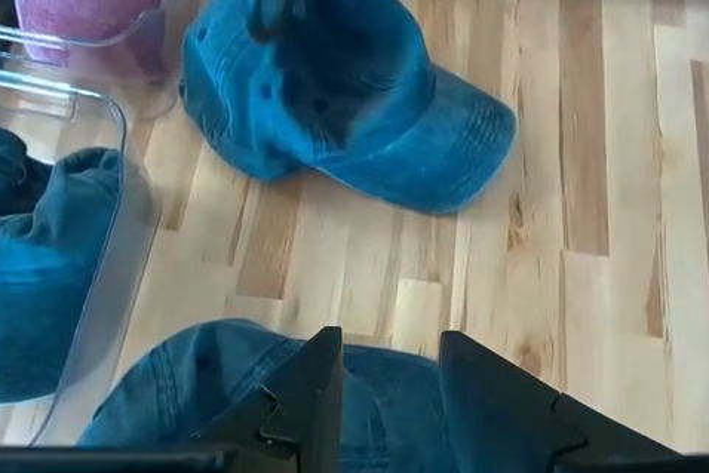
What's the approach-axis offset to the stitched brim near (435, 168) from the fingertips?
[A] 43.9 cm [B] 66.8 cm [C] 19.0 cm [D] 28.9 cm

D

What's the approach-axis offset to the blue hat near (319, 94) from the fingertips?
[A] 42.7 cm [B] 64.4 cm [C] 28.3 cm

C

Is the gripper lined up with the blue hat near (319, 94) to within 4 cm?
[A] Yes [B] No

B

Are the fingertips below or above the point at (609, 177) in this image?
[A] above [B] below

B

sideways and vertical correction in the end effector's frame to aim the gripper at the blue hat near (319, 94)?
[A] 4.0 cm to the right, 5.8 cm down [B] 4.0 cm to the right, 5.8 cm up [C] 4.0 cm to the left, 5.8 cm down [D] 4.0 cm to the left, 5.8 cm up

D

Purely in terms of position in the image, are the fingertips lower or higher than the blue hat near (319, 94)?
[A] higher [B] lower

B

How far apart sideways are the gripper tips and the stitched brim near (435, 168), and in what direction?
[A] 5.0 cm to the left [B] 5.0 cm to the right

B

